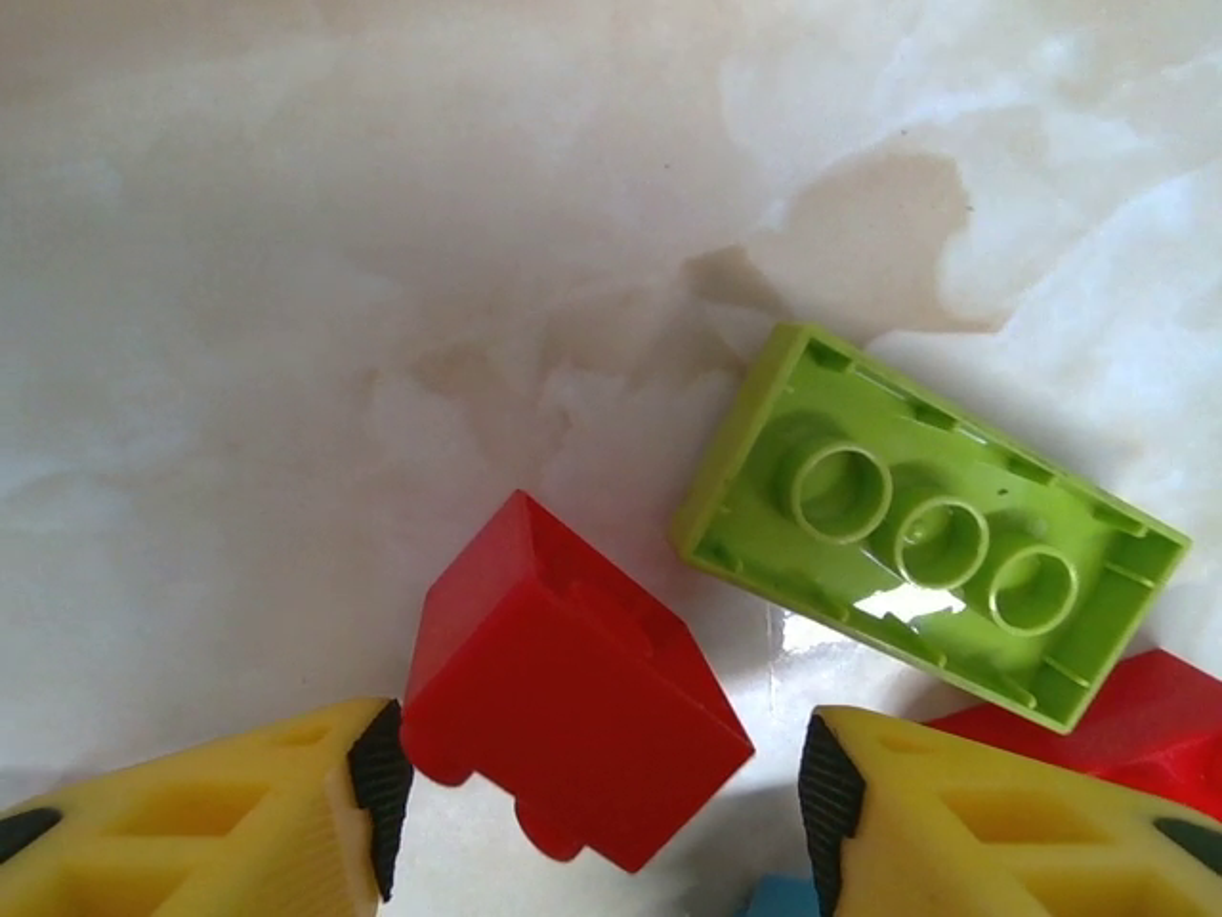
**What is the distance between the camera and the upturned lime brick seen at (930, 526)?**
104 mm

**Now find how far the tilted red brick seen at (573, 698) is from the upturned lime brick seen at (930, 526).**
58 mm

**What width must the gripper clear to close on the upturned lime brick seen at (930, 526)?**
33 mm

